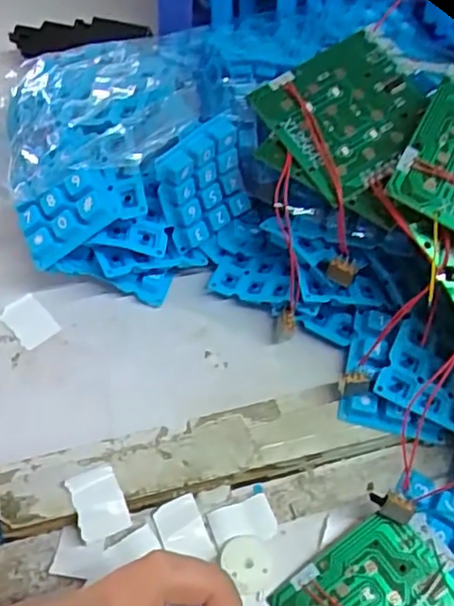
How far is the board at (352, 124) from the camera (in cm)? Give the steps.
Edge pixels: (289, 153), (407, 60)
Real size ≈ 7.0 cm
Size in the image = √((407 − 289)² + (153 − 60)²) = 150 px
Focal length ≈ 650 px
Distance = focal length × real size / size in the image = 650 × 7.0 / 150 = 30.3 cm
